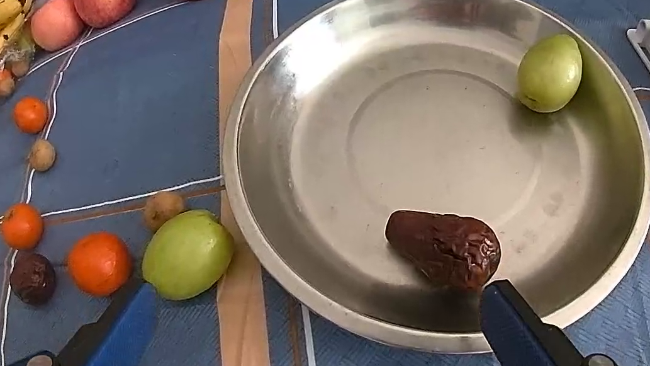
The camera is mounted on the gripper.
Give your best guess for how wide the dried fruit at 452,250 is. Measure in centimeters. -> 3.1
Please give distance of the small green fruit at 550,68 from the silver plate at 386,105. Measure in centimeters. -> 10.2
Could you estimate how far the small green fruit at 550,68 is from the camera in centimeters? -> 18.2
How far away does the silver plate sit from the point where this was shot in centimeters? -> 23.1
